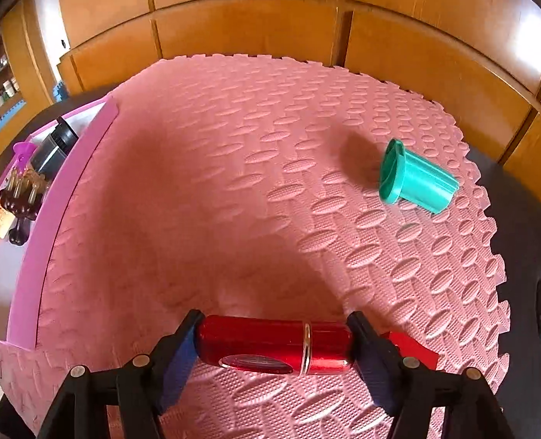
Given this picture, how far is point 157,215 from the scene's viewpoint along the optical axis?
0.512ft

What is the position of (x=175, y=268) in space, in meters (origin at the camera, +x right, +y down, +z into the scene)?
(-0.058, 0.029, 0.133)

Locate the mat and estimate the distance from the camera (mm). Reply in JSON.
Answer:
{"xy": [242, 173], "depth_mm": 178}

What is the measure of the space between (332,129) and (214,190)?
13.2cm

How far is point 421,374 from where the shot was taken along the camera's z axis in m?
0.058

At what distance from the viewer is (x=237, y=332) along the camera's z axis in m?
0.092

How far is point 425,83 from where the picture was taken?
0.974 feet

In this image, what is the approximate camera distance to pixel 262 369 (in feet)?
0.287

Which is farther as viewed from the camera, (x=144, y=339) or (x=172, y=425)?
(x=144, y=339)

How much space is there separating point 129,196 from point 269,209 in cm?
11.4

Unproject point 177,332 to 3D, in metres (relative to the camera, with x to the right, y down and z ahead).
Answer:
(-0.040, 0.047, 0.088)

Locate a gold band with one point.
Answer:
(306, 348)

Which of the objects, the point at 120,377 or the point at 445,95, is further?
the point at 445,95

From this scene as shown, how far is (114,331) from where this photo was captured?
0.108 m

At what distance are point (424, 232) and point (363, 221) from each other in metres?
0.053

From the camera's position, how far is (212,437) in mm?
78

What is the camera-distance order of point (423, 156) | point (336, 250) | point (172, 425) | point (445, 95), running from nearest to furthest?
point (172, 425)
point (336, 250)
point (423, 156)
point (445, 95)

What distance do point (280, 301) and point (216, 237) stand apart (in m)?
0.056

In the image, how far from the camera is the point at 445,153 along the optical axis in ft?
0.709
